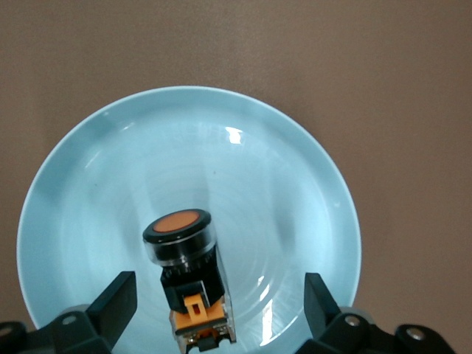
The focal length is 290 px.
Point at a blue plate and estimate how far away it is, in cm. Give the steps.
Pixel: (222, 147)
Edges: (20, 220), (358, 220)
Apparent size = 358 - 20 = 338 px
Actual size ≈ 18.0 cm
Distance = focal length · actual size / apparent size = 290 · 18.0 / 338 = 15.4 cm
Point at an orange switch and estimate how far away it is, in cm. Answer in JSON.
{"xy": [189, 280], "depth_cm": 13.9}
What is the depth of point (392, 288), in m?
0.18
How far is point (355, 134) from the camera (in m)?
0.17
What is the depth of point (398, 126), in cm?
17.5
